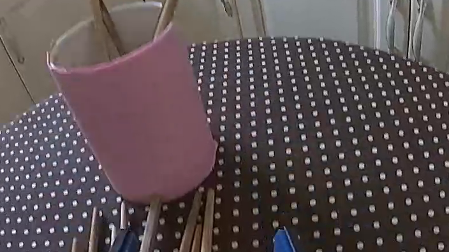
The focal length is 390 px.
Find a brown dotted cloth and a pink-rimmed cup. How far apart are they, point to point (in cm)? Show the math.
Brown dotted cloth: pixel (411, 181), depth ≈ 22.9 cm
Pink-rimmed cup: pixel (138, 106), depth ≈ 21.4 cm
Gap across the image ≈ 17.6 cm
Depth gap = 22.9 - 21.4 = 1.5 cm
Straight-line distance = √(gap across the image² + depth gap²) = √(17.6² + 1.5²) = 17.7 cm
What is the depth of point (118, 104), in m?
0.21
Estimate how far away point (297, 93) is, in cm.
31.9
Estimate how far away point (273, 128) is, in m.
0.29
